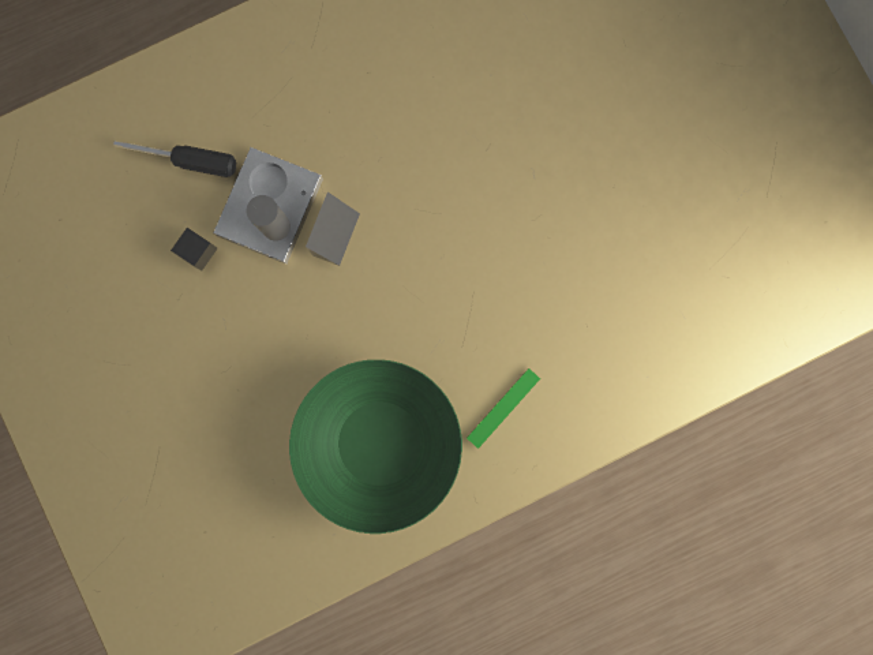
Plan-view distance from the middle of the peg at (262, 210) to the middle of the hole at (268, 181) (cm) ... 5
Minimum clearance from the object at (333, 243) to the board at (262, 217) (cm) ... 2
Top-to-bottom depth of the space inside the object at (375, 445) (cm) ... 6
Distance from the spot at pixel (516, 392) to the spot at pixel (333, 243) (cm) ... 24
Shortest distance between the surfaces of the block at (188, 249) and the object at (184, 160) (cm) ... 6
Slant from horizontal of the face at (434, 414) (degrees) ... 51
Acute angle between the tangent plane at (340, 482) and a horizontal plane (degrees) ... 46
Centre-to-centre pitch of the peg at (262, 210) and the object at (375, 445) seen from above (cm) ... 24
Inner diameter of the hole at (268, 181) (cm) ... 4
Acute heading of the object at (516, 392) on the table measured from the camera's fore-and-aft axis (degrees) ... 41
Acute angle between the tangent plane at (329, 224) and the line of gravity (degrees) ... 31
